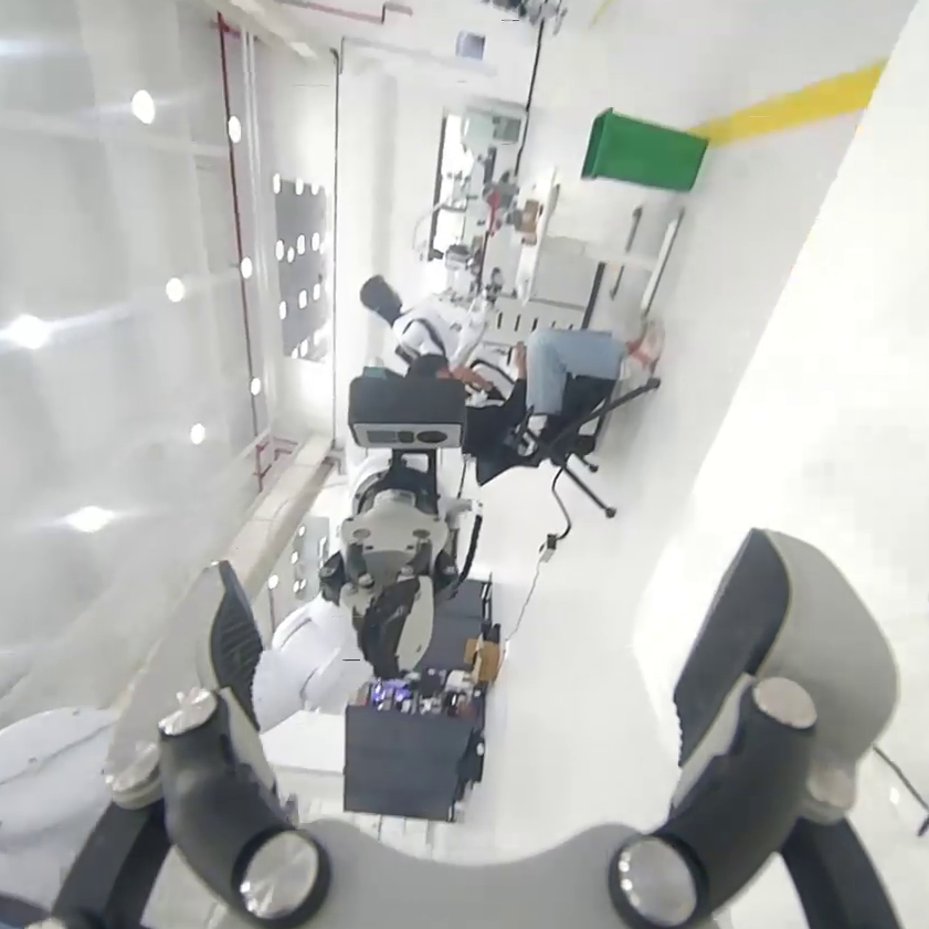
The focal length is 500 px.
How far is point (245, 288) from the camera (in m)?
6.30
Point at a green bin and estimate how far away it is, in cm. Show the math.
Location: (630, 151)
Opposite edges: (589, 141), (697, 174)
Size in pixels = sqrt((697 - 589)^2 + (174 - 141)^2) = 113 px
Actual size ≈ 50.0 cm
Distance = focal length * actual size / size in pixels = 500 * 50.0 / 113 = 221.2 cm
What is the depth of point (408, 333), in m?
2.81
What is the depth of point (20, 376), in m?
3.91
